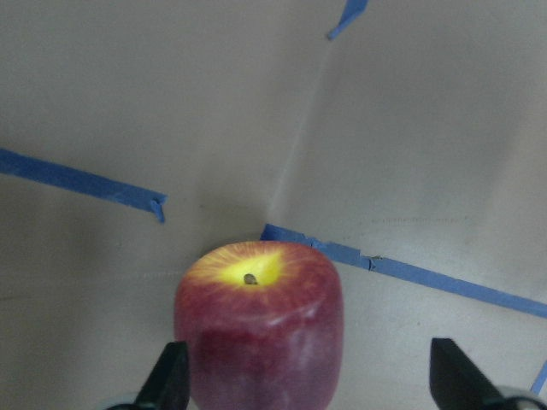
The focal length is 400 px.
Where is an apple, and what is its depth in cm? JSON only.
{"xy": [259, 307], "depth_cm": 15.5}
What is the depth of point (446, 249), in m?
0.239
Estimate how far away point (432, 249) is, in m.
0.237
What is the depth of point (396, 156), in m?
0.214
